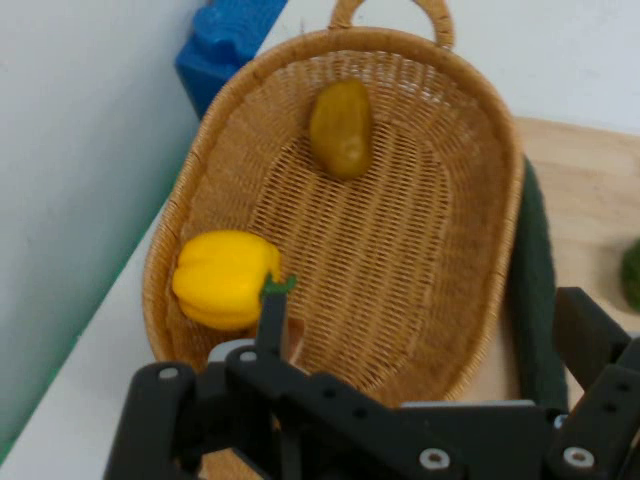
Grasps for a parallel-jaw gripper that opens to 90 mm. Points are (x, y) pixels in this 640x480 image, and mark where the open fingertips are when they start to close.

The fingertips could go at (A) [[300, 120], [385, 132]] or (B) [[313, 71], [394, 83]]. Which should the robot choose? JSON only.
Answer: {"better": "A", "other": "misses"}

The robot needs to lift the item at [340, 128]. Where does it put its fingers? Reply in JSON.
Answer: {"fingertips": [[299, 135], [382, 135]]}

